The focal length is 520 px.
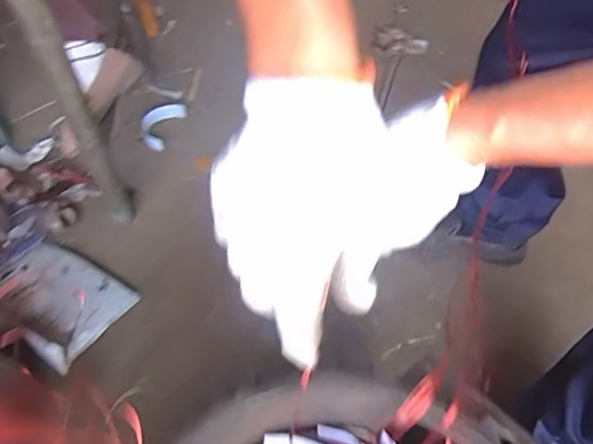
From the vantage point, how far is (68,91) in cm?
82.9

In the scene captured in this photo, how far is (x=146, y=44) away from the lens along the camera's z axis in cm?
144.9

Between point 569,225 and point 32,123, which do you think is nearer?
point 569,225

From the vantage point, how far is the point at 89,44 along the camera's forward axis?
0.991 metres

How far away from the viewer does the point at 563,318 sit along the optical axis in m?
0.934

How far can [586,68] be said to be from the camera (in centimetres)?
29.6

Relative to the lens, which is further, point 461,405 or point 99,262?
point 99,262

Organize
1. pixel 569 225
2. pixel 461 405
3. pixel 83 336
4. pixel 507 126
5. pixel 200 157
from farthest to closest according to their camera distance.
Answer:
pixel 200 157 > pixel 569 225 > pixel 83 336 > pixel 461 405 > pixel 507 126

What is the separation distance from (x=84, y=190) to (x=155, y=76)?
1.256 ft

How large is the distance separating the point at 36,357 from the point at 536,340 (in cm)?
85.0

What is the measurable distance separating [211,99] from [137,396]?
77.8 cm

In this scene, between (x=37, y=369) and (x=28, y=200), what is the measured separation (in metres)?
0.453

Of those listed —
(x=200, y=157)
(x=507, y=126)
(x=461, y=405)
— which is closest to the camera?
(x=507, y=126)

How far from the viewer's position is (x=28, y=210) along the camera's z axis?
44.60 inches

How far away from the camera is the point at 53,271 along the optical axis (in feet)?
3.335

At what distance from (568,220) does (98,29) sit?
100.2 cm

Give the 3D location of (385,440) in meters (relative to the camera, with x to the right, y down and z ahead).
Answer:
(0.074, 0.181, 0.427)

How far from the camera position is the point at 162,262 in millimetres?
1051

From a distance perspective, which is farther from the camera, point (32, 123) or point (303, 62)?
point (32, 123)

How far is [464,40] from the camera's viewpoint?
1.601 m

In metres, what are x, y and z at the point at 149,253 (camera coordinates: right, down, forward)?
(-0.305, 0.065, 1.069)

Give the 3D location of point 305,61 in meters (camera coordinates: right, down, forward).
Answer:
(0.004, -0.082, 0.262)

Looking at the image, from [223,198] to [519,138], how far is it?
0.583 feet
